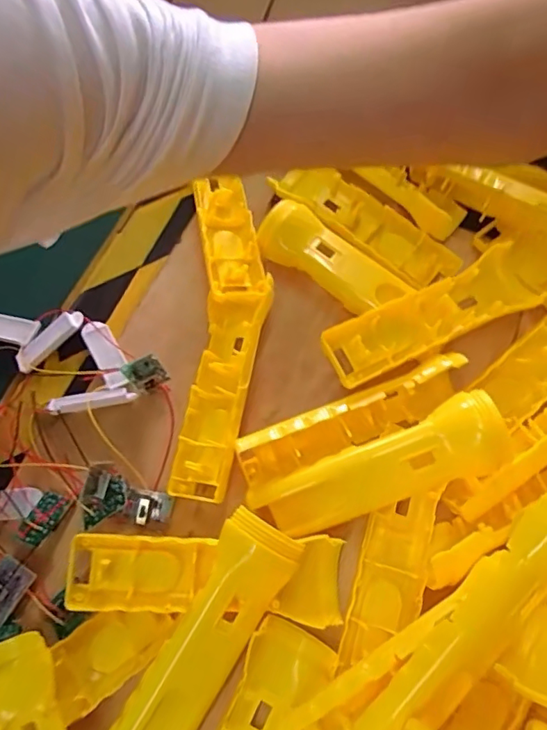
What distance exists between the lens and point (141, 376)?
1.193 feet

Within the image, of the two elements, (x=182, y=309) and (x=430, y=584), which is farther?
(x=182, y=309)

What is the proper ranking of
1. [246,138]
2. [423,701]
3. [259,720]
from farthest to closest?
[259,720], [423,701], [246,138]

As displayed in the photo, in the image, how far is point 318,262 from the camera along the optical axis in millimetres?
395

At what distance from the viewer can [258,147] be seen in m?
0.23

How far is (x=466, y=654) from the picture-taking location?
0.27 meters

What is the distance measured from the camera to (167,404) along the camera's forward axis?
1.249ft

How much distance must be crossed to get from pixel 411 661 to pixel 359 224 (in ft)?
1.02

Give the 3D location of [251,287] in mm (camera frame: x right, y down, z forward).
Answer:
(-17, -58, 390)

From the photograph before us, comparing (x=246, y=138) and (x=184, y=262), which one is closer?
(x=246, y=138)

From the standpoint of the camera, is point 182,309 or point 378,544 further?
point 182,309

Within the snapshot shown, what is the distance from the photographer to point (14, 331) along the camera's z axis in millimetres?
401

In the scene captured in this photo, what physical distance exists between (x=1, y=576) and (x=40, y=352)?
0.15m

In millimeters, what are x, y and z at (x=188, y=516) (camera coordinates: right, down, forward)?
(-57, 101, 348)

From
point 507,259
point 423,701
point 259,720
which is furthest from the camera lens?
point 507,259

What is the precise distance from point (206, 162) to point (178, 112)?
2.5 cm

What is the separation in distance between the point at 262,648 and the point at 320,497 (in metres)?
0.09

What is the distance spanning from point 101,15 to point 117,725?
13.41 inches

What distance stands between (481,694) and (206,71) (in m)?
0.36

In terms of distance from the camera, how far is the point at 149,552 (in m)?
0.32

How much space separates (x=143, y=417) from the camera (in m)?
0.38

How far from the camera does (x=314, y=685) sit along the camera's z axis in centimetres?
30.3

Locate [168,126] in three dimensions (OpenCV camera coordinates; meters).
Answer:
(-0.043, -0.099, 0.217)
